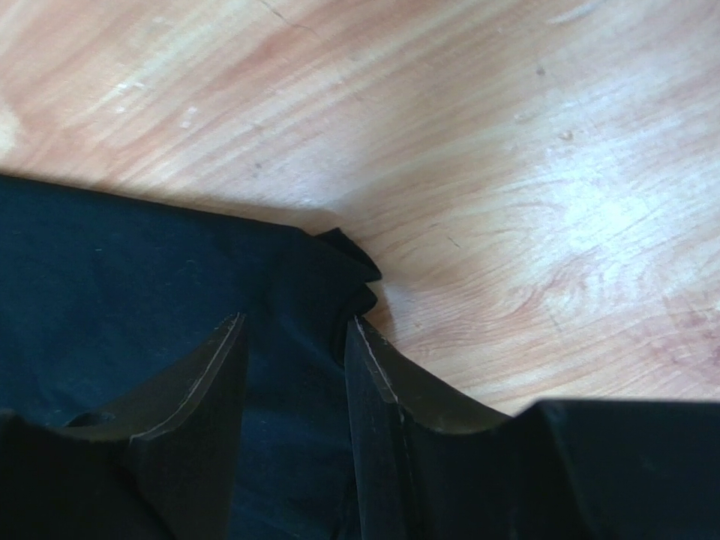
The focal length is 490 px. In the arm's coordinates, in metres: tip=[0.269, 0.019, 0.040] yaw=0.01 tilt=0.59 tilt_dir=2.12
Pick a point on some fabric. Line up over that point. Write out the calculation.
Fabric: pixel (19, 291)
Going straight down, the gripper lands at: (317, 291)
Gap right in the image ≈ -0.146 m
Gap up in the image ≈ -0.021 m
Image right, in the arm's axes = (cos(yaw), sin(yaw)) = (cos(0.01), sin(0.01)) = (1.000, 0.010)
Image up, in the arm's axes = (-sin(yaw), cos(yaw)) = (-0.010, 1.000)
Move = gap right × image right + gap up × image up = -0.146 × (1.000, 0.010) + (-0.021) × (-0.010, 1.000) = (-0.146, -0.022) m
Target = tip + move = (0.269, 0.019) + (-0.146, -0.022) = (0.123, -0.003) m
Length of the move = √((-0.146)² + (-0.022)²) = 0.148 m
Lined up before the move (within 0.02 m)? 0.148 ≥ 0.02, so no
